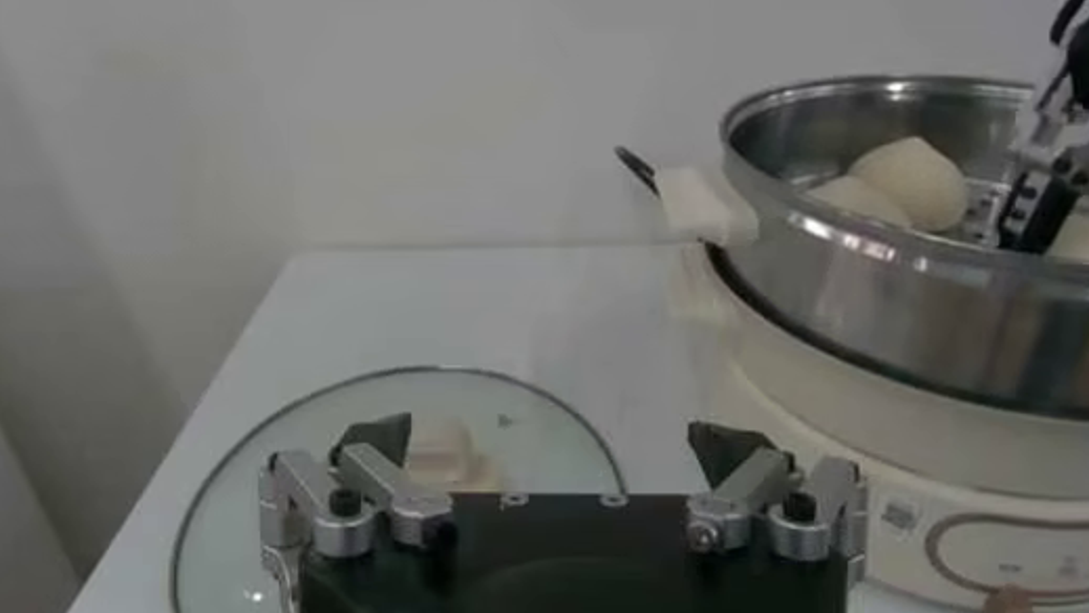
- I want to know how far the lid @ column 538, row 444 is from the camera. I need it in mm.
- 501 mm.
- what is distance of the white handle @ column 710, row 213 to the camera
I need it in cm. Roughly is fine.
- 39 cm.
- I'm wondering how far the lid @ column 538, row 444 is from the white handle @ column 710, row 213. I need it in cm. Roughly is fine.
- 21 cm.
